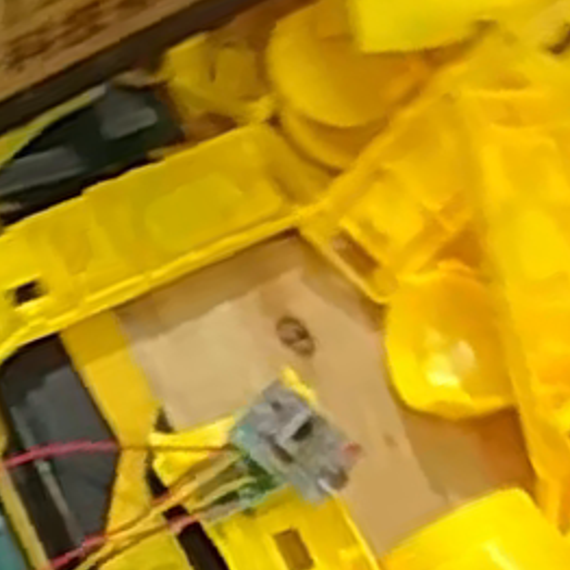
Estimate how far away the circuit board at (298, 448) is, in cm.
42.0
